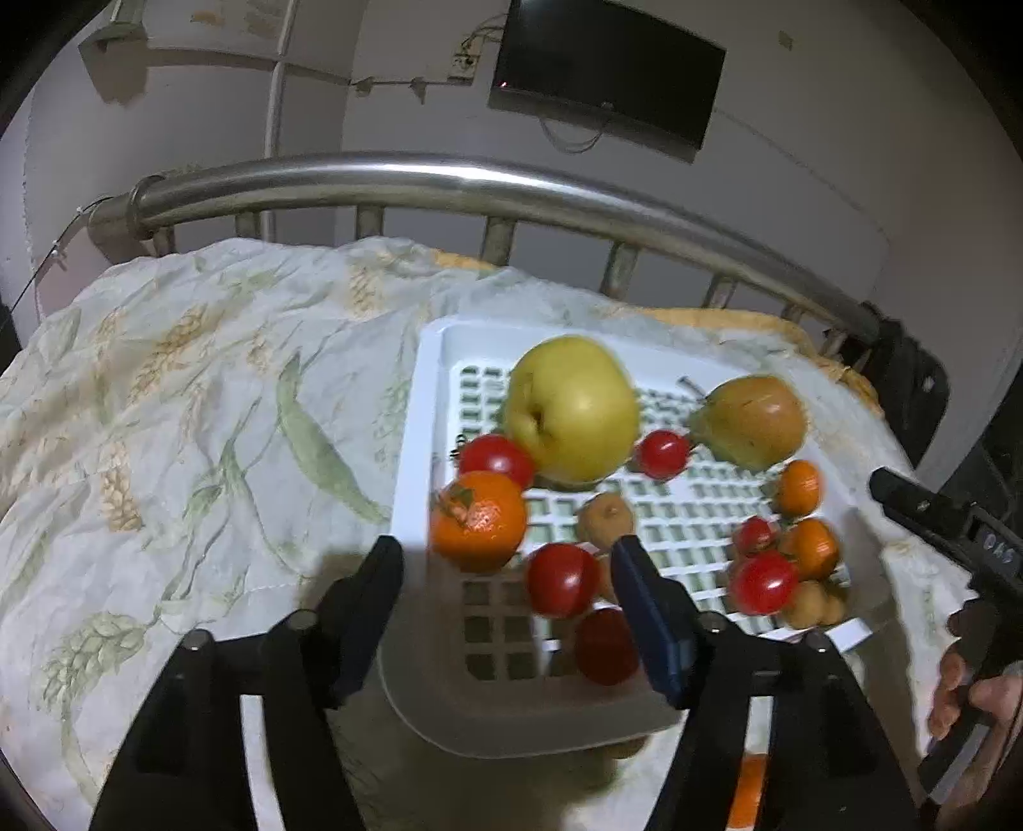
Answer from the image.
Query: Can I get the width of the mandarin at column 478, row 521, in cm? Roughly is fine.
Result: Approximately 4 cm.
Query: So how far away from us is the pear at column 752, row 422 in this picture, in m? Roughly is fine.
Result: Approximately 0.22 m.
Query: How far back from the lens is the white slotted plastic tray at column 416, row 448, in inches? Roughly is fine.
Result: Approximately 7 in.
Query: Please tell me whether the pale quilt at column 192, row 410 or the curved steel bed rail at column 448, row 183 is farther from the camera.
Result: The curved steel bed rail.
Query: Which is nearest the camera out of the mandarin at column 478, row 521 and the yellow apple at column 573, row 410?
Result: The mandarin.
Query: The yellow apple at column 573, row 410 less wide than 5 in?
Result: Yes.
